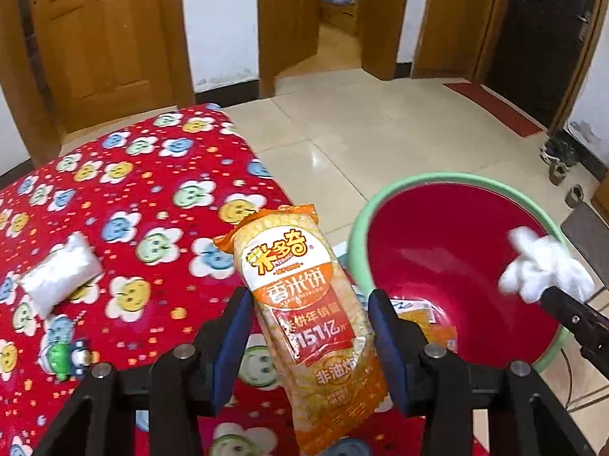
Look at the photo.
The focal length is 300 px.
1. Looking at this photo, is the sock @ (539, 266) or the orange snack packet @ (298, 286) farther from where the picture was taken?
The sock
